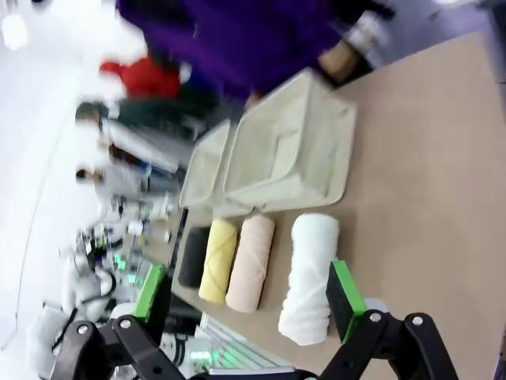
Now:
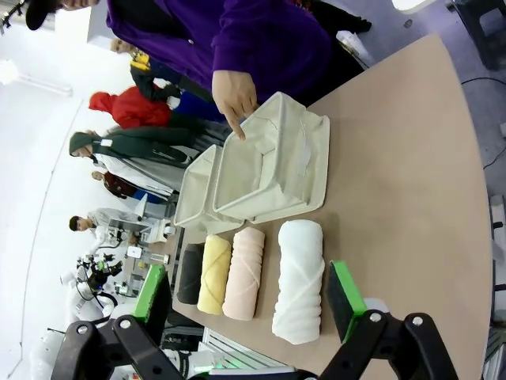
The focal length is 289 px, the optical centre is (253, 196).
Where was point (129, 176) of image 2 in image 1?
[135, 149]
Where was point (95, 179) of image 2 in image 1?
[100, 147]
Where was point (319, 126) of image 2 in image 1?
[343, 114]
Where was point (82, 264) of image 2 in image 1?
[82, 238]
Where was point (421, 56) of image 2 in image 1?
[457, 53]
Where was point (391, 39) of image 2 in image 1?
[413, 32]
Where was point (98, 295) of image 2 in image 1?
[96, 271]
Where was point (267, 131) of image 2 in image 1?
[287, 113]
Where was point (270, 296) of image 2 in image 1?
[277, 289]
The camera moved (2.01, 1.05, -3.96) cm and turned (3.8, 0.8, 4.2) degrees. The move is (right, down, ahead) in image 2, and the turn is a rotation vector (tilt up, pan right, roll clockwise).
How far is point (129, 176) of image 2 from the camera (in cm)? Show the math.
Same point in image 1: (135, 149)
Lens distortion: too large to triangulate
Depth ≈ 226.4 cm
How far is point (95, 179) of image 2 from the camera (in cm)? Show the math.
Same point in image 1: (100, 147)
Lens distortion: too large to triangulate
Depth ≈ 522.3 cm
